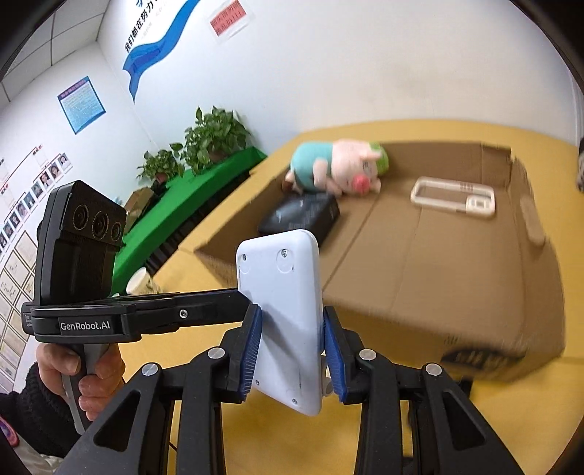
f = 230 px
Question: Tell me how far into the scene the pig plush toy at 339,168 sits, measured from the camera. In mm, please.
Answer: 357 mm

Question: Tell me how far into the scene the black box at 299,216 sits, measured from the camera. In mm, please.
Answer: 341 mm

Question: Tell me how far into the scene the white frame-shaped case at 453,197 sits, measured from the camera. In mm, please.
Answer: 291 mm

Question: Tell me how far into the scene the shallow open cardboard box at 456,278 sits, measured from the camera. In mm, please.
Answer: 208 mm

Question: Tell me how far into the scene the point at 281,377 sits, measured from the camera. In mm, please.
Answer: 118 mm

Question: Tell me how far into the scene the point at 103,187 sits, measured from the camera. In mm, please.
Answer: 1538 mm

